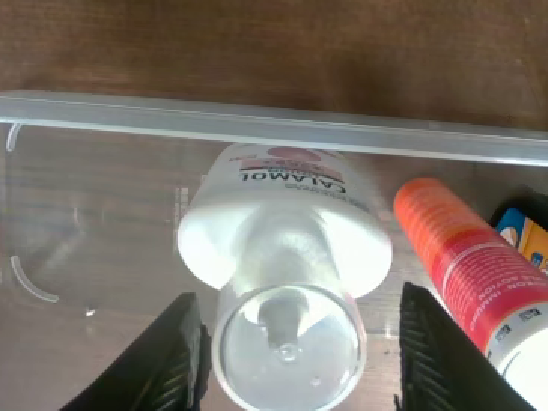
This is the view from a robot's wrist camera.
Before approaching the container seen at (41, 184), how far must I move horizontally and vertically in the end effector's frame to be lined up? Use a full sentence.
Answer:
It's 11.8 cm to the left and 4.7 cm down in the gripper's frame.
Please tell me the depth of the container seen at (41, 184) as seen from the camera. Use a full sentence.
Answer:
The camera depth at the container seen at (41, 184) is 23.8 cm.
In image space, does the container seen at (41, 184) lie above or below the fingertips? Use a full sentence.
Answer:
In the photo, the container seen at (41, 184) is above the fingertips.
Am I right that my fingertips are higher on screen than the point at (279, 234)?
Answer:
No.
